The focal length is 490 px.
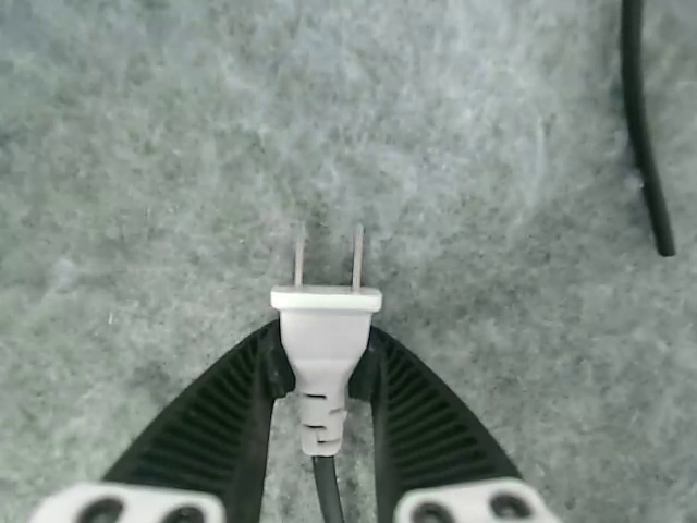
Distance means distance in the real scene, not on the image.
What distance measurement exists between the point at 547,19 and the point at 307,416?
10.3 cm

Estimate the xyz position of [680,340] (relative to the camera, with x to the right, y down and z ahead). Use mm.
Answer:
(82, 20, 126)

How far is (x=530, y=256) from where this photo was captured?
0.387ft

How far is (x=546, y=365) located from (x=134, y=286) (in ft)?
0.34

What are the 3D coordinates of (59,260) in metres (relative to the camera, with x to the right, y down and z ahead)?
(-0.068, 0.000, 0.112)

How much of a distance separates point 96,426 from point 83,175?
0.06m

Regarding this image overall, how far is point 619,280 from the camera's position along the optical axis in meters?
0.12

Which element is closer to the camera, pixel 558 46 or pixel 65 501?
pixel 65 501

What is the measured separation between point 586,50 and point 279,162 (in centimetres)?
7.1

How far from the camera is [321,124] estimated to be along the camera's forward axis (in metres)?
0.11

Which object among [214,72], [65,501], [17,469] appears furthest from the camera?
[17,469]

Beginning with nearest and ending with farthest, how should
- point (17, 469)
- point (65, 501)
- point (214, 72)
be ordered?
point (65, 501) → point (214, 72) → point (17, 469)

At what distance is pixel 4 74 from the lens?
10.1 centimetres

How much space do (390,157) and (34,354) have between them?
0.10 meters

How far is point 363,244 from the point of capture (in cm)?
11.5

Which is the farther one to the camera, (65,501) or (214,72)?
(214,72)

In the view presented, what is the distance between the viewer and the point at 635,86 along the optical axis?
0.11m

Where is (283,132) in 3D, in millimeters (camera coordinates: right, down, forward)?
(-16, -28, 107)

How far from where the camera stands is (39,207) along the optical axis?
0.11 m

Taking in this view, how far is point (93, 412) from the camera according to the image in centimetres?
12.1

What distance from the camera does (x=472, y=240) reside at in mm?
116

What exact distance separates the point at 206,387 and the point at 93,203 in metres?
0.05

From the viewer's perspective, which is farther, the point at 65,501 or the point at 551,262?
the point at 551,262
